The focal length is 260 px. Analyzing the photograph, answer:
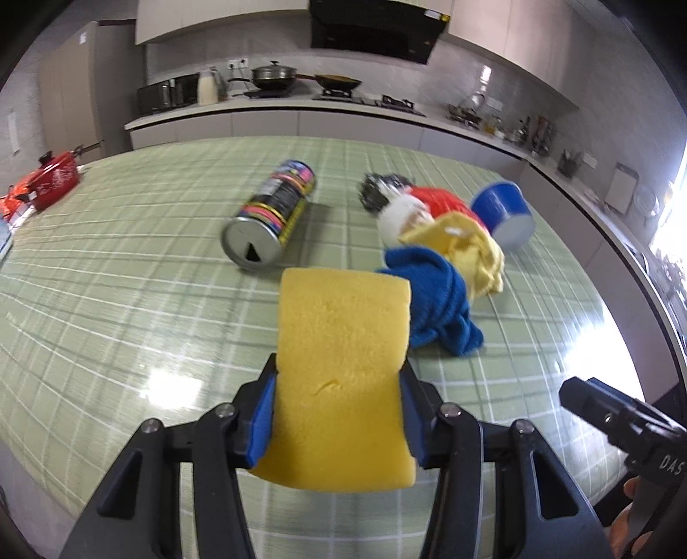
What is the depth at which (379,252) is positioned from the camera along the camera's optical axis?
0.25 metres

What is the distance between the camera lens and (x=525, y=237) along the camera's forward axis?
259 mm

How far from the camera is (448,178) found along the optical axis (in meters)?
0.42

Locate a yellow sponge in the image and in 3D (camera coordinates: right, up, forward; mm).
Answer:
(344,370), at (3, -31, 104)

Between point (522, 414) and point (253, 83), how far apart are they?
2.05 metres

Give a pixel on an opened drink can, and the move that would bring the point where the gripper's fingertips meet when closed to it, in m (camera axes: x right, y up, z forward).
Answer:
(275, 211), offset (-0.049, 0.101, 0.068)

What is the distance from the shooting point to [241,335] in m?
0.17

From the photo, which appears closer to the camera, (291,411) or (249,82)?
(291,411)

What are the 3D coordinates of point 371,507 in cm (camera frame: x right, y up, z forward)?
(2.0, -12.0, 11.0)

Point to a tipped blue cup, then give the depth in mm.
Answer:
(507, 215), 236 mm

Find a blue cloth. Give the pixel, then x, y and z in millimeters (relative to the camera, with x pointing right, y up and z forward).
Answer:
(434,301), at (61, -5, 156)

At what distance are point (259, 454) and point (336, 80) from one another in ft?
6.19

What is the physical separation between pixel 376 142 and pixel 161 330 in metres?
1.63

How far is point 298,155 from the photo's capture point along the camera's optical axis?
411 millimetres

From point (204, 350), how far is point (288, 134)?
1.61 metres

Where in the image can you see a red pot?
(56,181)

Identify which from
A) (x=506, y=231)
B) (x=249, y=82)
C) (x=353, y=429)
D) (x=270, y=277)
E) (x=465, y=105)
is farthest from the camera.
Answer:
(x=465, y=105)

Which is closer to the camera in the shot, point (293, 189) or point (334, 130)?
point (293, 189)

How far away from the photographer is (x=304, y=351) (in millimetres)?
106

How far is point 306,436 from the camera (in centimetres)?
9.3

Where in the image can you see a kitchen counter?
[300,102]

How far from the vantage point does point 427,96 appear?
1.54 metres

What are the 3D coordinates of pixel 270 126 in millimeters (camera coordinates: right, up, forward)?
(-410, 1030, 1342)
